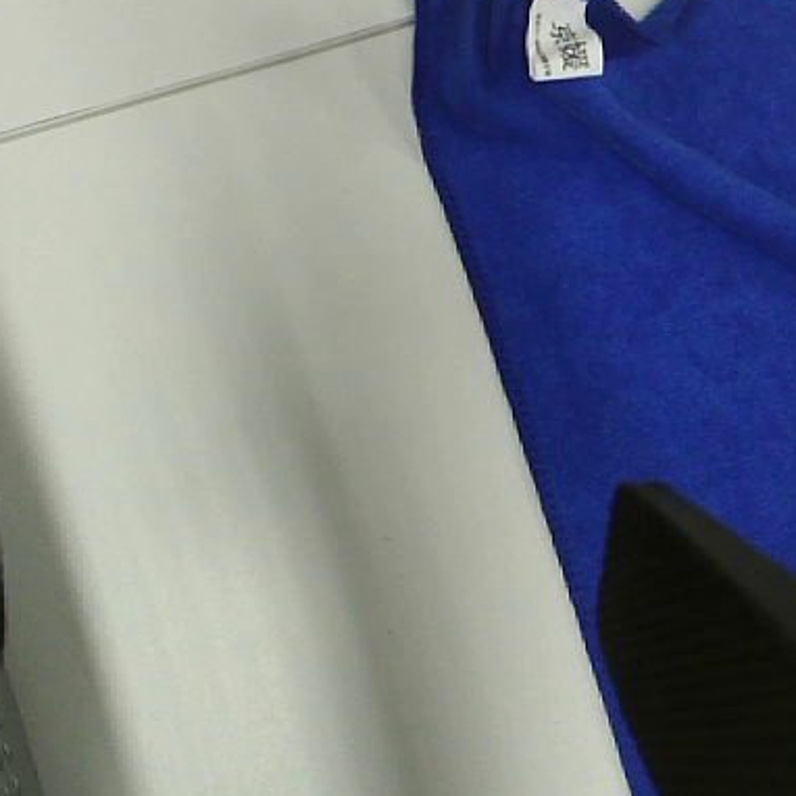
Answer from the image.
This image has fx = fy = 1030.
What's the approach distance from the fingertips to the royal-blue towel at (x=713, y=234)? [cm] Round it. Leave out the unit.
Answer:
27
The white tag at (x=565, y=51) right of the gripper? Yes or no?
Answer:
yes
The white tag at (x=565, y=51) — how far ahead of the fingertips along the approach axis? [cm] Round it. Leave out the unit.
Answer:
31
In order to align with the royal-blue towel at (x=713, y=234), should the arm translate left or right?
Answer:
right
